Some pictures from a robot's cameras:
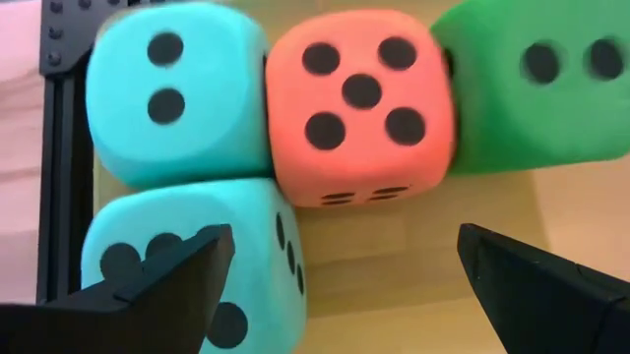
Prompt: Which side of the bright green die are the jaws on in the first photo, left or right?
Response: left

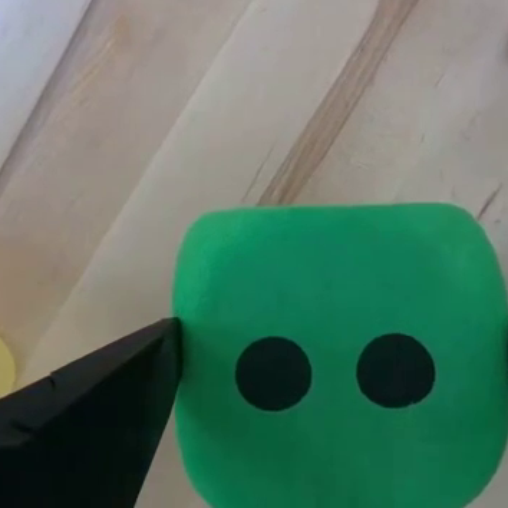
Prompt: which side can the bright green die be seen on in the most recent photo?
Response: right

